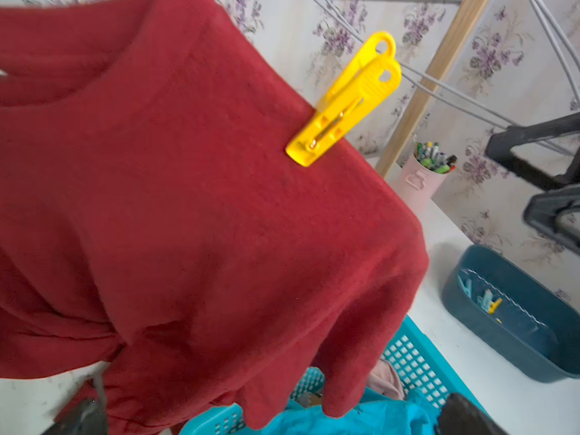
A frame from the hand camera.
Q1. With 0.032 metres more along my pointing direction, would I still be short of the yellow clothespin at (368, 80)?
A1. Yep.

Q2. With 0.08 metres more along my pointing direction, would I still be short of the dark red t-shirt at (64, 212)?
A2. Yep.

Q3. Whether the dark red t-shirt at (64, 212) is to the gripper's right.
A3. Nope.

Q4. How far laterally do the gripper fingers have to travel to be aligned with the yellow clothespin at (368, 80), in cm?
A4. I'd say 3.3 centimetres to the right.

